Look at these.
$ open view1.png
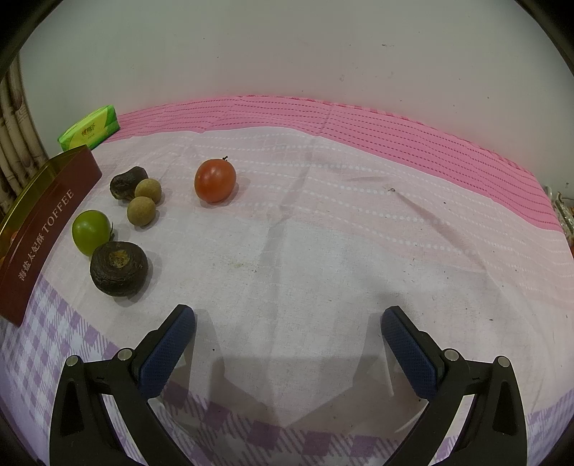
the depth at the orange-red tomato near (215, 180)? 148mm
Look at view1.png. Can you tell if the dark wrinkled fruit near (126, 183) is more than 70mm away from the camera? yes
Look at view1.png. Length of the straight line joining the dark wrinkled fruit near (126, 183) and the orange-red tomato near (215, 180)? 91mm
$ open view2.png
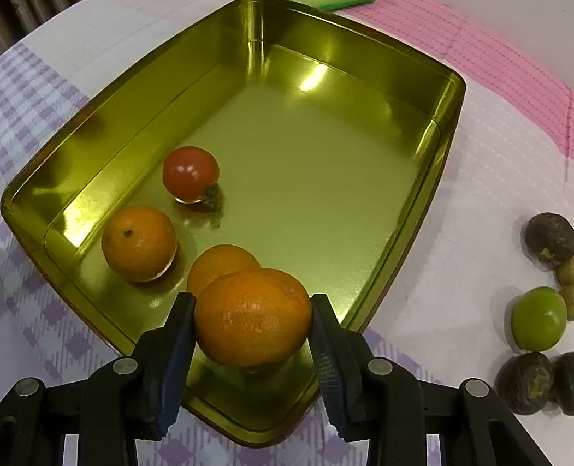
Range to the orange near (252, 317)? 96mm
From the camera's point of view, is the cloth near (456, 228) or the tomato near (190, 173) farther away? the cloth
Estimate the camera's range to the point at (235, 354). 96mm
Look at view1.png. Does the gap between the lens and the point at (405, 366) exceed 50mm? yes
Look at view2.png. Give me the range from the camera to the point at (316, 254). 178mm
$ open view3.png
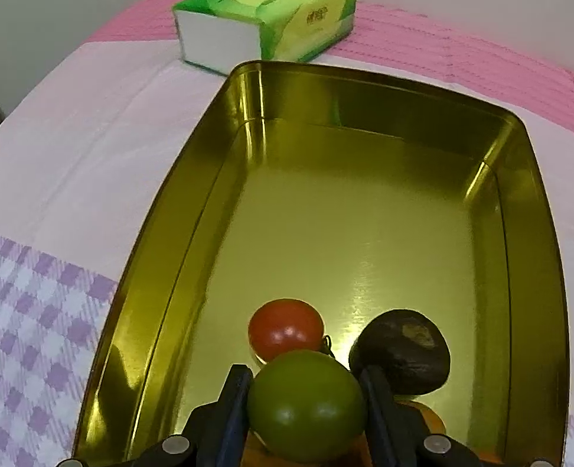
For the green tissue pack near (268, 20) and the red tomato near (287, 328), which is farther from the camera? the green tissue pack
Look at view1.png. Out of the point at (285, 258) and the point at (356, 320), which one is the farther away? the point at (285, 258)
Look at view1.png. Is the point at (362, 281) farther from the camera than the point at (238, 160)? no
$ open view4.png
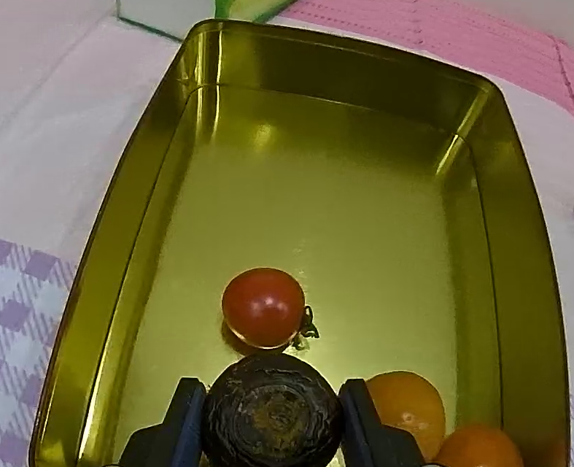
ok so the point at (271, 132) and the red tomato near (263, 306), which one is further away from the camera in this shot the point at (271, 132)
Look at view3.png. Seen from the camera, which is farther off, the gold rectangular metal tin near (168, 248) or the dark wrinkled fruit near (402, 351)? the gold rectangular metal tin
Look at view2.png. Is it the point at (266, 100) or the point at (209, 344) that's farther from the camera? the point at (266, 100)
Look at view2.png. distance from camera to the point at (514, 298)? 174mm
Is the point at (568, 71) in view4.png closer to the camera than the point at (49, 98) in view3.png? no
